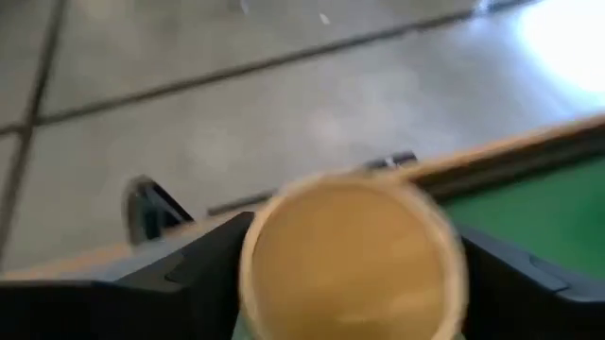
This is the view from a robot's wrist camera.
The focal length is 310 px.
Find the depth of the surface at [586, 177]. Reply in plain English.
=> The z-distance from the camera to the surface at [586, 177] is 0.21 m.
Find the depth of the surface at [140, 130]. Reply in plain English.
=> The z-distance from the camera to the surface at [140, 130] is 1.51 m.
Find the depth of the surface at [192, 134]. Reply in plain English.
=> The z-distance from the camera to the surface at [192, 134] is 1.45 m.
